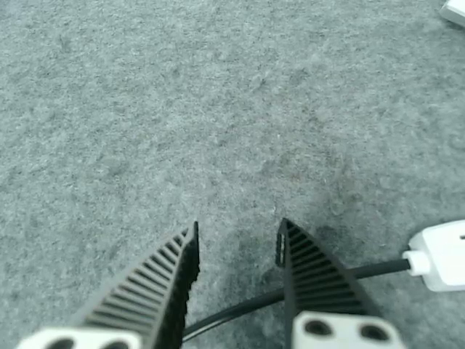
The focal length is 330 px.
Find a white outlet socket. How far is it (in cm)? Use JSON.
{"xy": [443, 254], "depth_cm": 14.9}
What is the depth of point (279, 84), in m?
0.245
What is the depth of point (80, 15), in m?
0.307
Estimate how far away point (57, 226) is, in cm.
19.9
